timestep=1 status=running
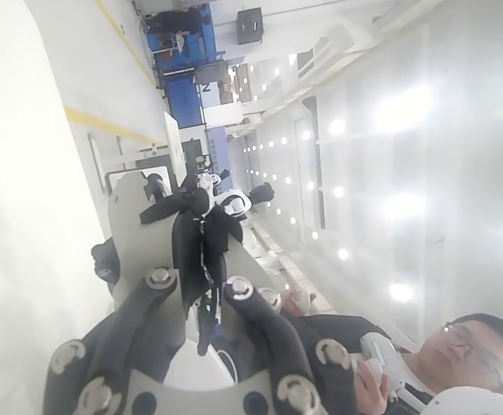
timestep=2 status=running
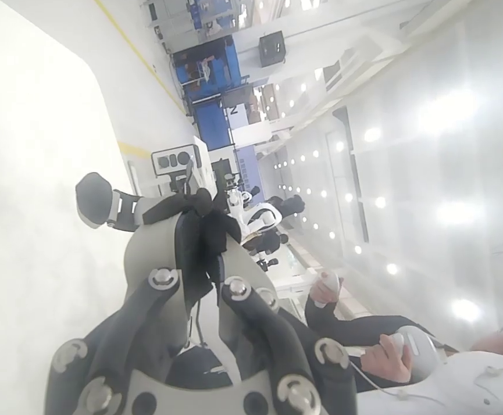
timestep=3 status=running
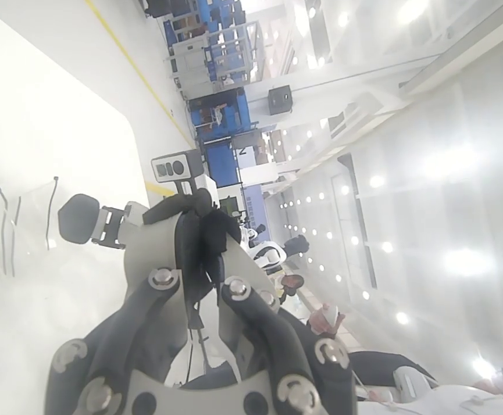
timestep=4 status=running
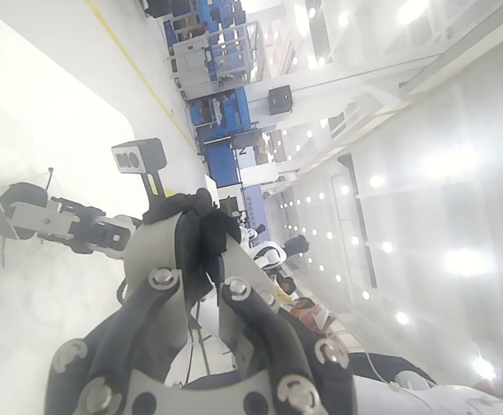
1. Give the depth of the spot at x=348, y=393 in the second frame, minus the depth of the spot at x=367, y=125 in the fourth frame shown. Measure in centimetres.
-559
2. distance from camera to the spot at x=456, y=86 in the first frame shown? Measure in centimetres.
396
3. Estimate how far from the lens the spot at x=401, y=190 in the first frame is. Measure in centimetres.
468
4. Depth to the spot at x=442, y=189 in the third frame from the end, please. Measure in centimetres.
456
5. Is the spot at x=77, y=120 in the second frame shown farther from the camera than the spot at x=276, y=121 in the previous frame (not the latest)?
Nope.
